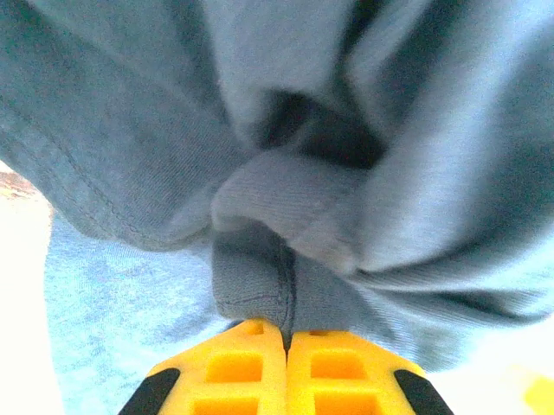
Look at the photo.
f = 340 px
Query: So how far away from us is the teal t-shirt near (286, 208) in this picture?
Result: about 72 mm
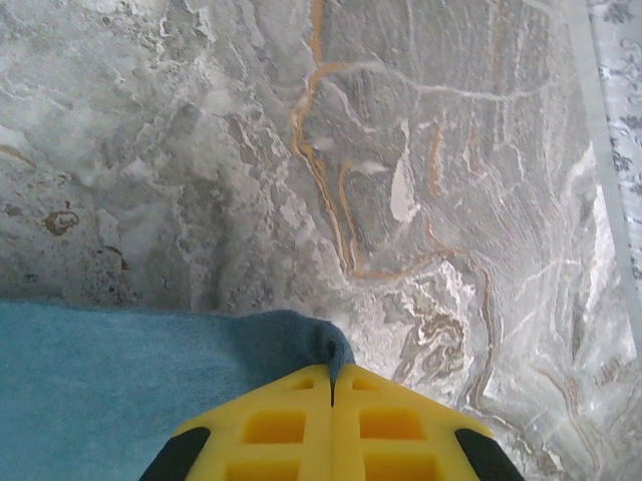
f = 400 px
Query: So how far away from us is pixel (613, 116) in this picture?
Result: about 201 mm
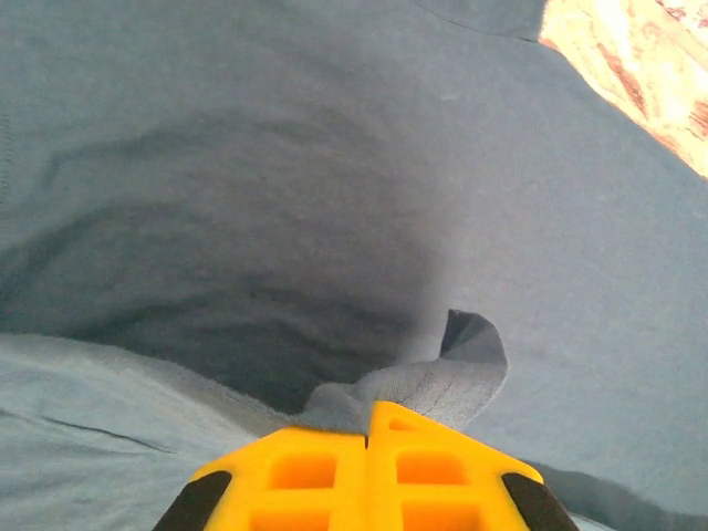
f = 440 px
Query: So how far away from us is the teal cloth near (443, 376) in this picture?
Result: about 126 mm
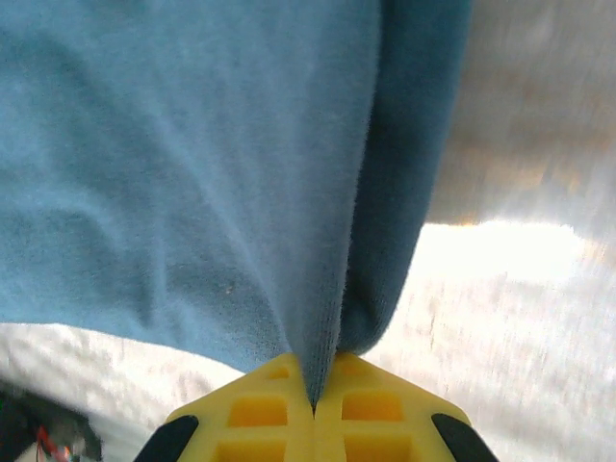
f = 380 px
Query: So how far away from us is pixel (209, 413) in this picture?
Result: about 65 mm
